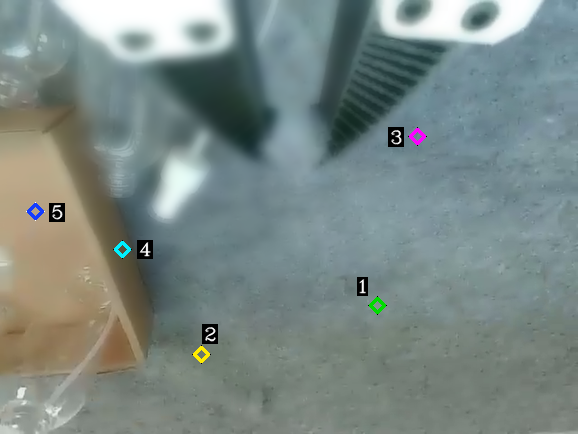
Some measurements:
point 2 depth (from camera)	30.9 cm.
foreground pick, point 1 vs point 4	Point 4.
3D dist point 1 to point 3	12.9 cm.
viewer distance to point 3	23.5 cm.
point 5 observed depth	23.7 cm.
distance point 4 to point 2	11.6 cm.
